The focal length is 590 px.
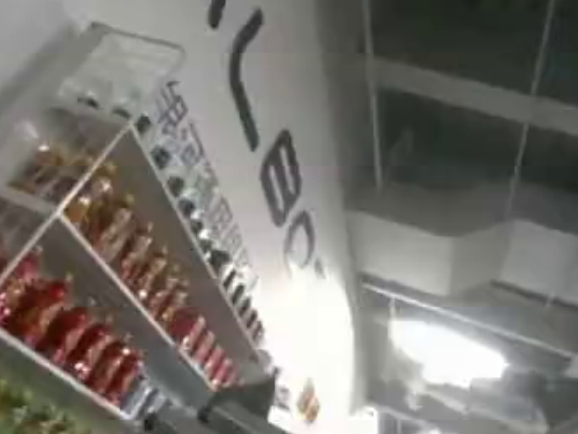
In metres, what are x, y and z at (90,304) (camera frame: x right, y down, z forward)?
(-0.683, 0.309, 2.161)

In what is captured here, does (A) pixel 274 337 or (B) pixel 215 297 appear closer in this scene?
(B) pixel 215 297

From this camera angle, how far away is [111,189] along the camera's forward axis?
1935 millimetres

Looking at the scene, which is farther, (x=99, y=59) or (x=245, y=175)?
(x=245, y=175)

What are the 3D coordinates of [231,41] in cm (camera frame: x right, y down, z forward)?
(-24.5, -79.0, 275.8)

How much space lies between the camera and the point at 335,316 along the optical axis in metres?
6.13

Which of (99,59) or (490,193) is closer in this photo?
(99,59)

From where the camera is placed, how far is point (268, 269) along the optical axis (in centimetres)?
408.7

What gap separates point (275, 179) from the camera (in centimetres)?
368.2

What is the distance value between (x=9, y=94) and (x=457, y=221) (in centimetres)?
375.3

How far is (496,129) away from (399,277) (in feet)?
6.31

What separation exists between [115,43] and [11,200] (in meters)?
0.67

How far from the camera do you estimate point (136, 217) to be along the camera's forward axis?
214.6 centimetres

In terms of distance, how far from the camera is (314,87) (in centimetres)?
371.8

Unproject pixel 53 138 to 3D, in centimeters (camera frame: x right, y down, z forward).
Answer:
(-69.7, -23.3, 190.1)

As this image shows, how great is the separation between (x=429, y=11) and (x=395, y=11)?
232 mm

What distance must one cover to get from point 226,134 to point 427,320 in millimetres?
4568

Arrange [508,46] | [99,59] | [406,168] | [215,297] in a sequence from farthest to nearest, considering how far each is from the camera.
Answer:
[406,168] > [508,46] > [215,297] > [99,59]

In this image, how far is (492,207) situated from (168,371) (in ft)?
10.55

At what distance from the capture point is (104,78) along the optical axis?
2.03 metres

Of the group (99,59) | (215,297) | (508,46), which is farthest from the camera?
(508,46)

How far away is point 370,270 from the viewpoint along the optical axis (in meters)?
6.04

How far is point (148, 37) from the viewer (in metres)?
2.05
